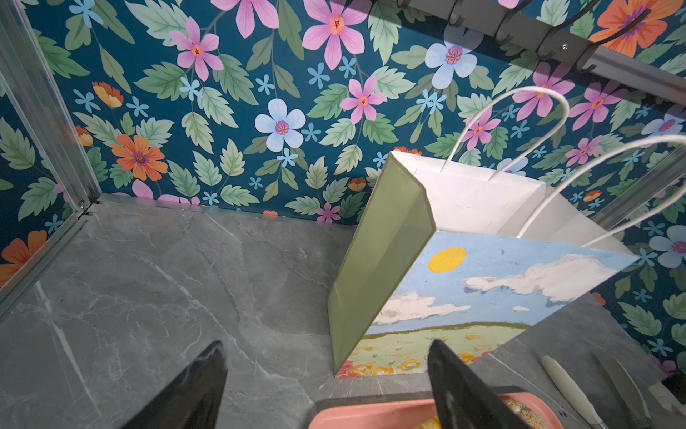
The spot at pixel (49, 32) — depth in inches?
about 12.7 in
The spot at pixel (424, 220) is how far from the camera in inches?
about 7.1 in
If you measured from the camera, would the spot at pixel (151, 118) or the spot at pixel (387, 196) be closer?
the spot at pixel (387, 196)
depth from camera for the spot at pixel (323, 245)
[inches]
about 19.7 in
Length of the straight line joining the spot at pixel (151, 118) and the spot at pixel (387, 196) in inches?
about 16.3 in
what depth is the spot at pixel (553, 266) at
[inches]
about 8.5 in
How far away from the viewer does the spot at pixel (431, 275) sit in inches?
about 7.8 in
